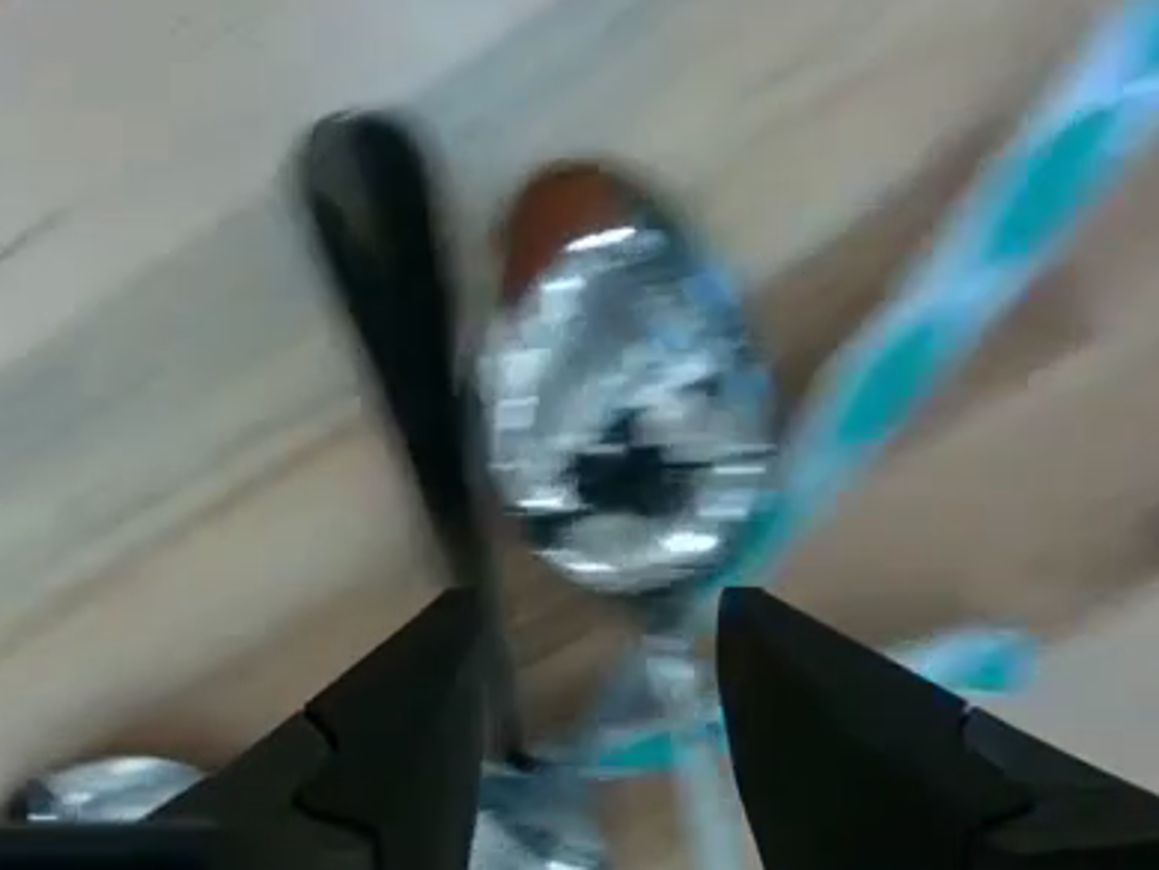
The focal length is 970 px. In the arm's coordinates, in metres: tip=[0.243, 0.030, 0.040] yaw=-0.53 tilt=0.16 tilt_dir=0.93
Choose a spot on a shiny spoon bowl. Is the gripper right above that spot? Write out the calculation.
Shiny spoon bowl: at (624, 451)
Spot straight below the gripper: (579, 550)
Error right in the picture ~ 0.007 m
Error up in the picture ~ 0.014 m
Picture right, in the arm's axes = (cos(yaw), sin(yaw)) = (cos(-0.53), sin(-0.53)) = (0.863, -0.506)
Picture up, in the arm's axes = (-sin(yaw), cos(yaw)) = (0.506, 0.863)
Move = error right * picture right + error up * picture up = 0.007 * (0.863, -0.506) + 0.014 * (0.506, 0.863) = (0.013, 0.009) m
Goal = tip + move = (0.243, 0.030) + (0.013, 0.009) = (0.256, 0.039) m
Distance to move = sqrt(0.013**2 + 0.009**2) = 0.016 m
Lined up (within 0.02 m)? 0.016 < 0.02, so yes
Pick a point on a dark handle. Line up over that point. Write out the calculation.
Dark handle: at (400, 341)
Spot straight below the gripper: (579, 550)
Error right in the picture ~ -0.026 m
Error up in the picture ~ 0.030 m
Picture right, in the arm's axes = (cos(yaw), sin(yaw)) = (cos(-0.53), sin(-0.53)) = (0.863, -0.506)
Picture up, in the arm's axes = (-sin(yaw), cos(yaw)) = (0.506, 0.863)
Move = error right * picture right + error up * picture up = -0.026 * (0.863, -0.506) + 0.030 * (0.506, 0.863) = (-0.007, 0.039) m
Goal = tip + move = (0.243, 0.030) + (-0.007, 0.039) = (0.236, 0.069) m
Distance to move = sqrt((-0.007)**2 + 0.039**2) = 0.040 m
Lined up to begin with (within 0.02 m)? 0.040 >= 0.02, so no
